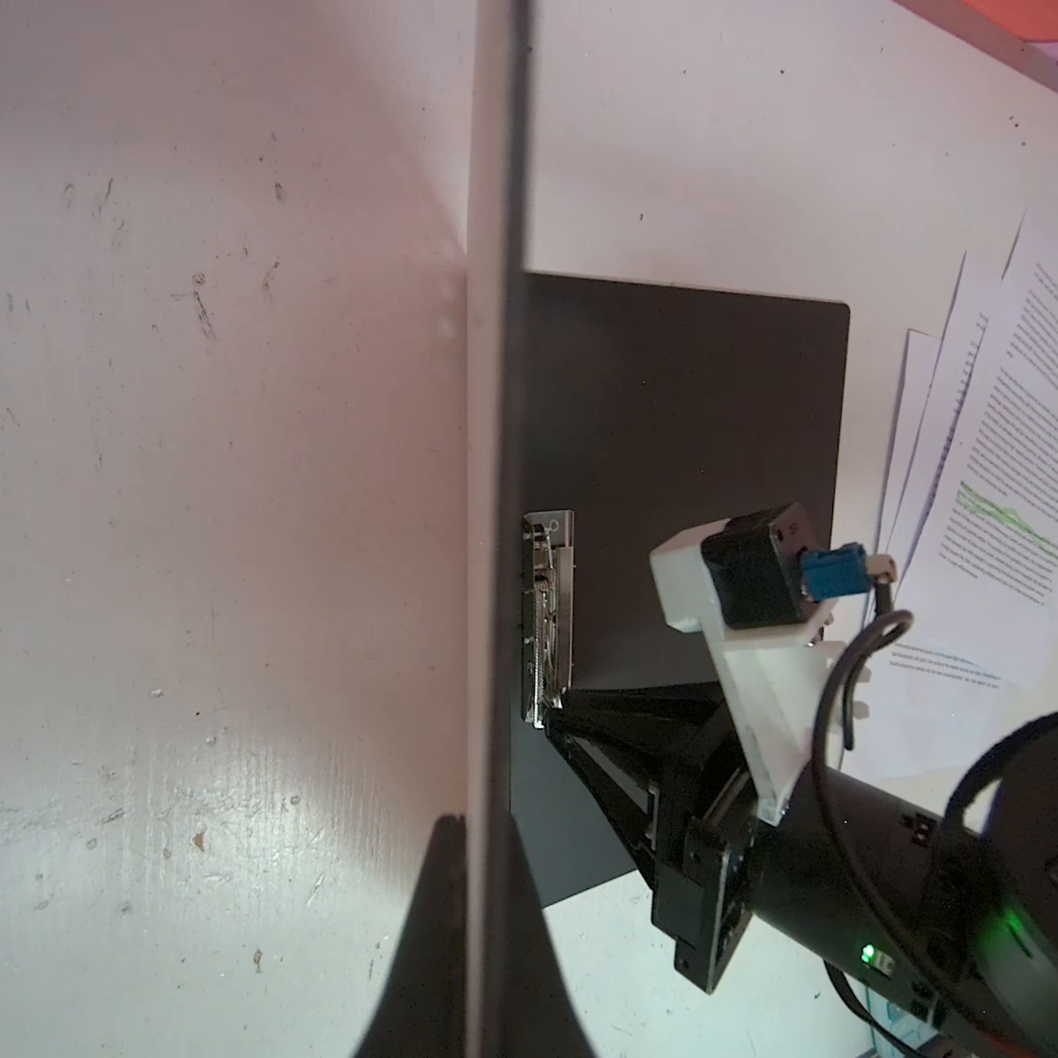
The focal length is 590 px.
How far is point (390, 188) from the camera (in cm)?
24.0
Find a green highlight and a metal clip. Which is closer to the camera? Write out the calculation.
Green highlight: pixel (974, 501), depth ≈ 44.0 cm
Metal clip: pixel (539, 666), depth ≈ 28.4 cm
Depths: 28.4 < 44.0
Answer: metal clip
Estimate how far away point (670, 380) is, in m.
0.307
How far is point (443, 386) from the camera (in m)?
0.260
